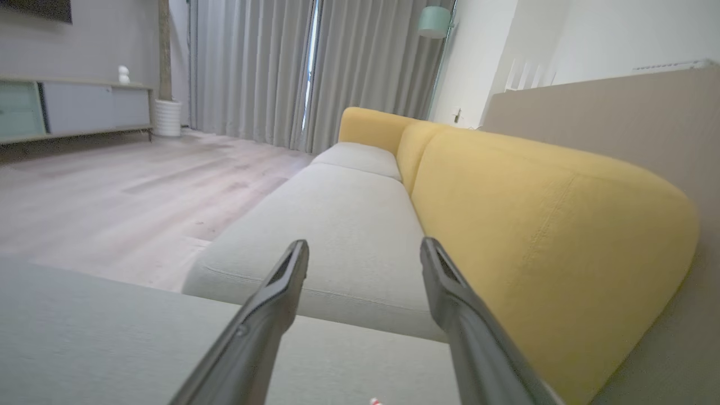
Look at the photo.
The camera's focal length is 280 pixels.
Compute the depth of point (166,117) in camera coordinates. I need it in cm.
271.7cm
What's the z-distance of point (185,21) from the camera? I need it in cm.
300.2cm
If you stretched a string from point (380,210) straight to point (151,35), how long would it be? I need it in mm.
3183mm
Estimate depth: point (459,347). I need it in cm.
7.1cm
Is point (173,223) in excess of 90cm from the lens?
Yes
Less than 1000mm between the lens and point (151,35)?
No
